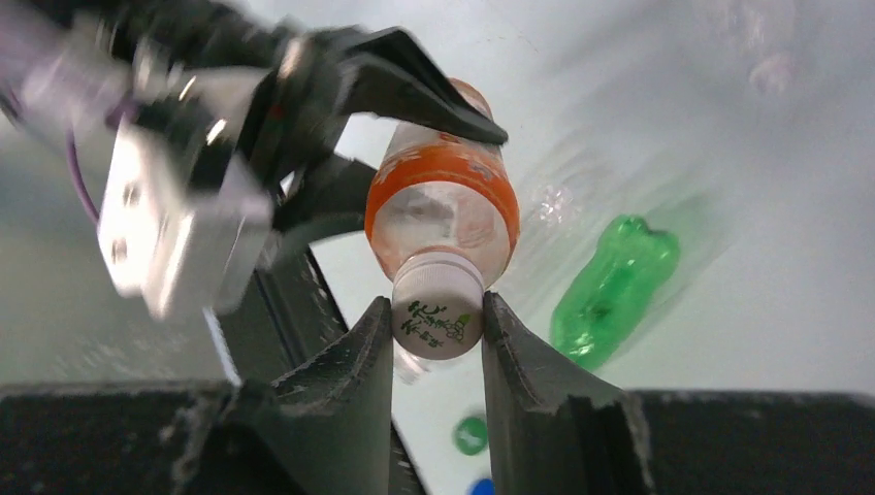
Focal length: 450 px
Q1. Should the end effector go left or right so it's aligned with the green bottle located at 600,309? Tell me briefly.
A1. Right for the green bottle located at 600,309.

Q2. How far is the white cap from the end effector fingertips? Answer in a sentence.
A2. The white cap is 2.0 cm away.

Q3. how far forward must the claw go to be level with the green bottle located at 600,309
Tell me briefly.
A3. Something like 10.2 cm.

